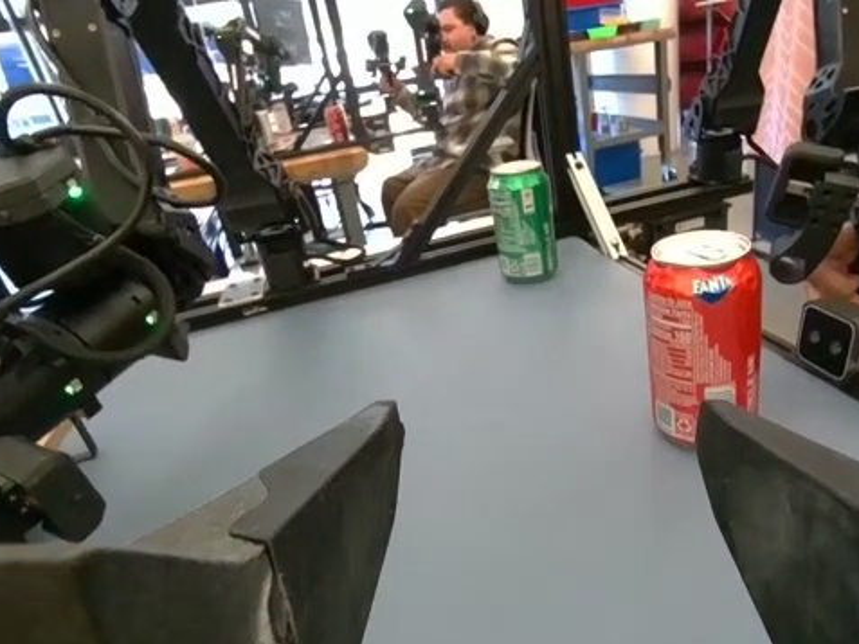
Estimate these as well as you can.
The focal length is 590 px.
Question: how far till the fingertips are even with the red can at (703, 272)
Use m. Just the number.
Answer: 0.213

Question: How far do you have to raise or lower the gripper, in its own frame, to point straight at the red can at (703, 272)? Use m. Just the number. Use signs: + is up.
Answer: -0.023

